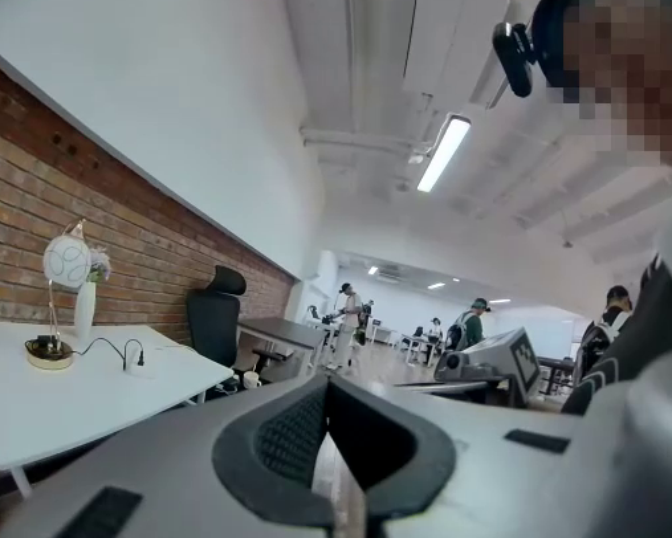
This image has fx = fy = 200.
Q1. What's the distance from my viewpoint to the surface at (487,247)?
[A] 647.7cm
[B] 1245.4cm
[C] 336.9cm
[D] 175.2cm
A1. C

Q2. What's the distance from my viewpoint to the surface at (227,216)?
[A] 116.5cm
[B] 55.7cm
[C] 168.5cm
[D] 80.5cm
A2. A

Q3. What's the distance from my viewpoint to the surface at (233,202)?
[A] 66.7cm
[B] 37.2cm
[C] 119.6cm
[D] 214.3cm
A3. C

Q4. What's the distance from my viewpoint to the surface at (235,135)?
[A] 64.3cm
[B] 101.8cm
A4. B

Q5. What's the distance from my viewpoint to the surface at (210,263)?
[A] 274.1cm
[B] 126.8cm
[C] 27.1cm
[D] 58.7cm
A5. B

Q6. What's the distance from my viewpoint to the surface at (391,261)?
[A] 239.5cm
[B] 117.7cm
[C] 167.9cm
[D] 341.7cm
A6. D

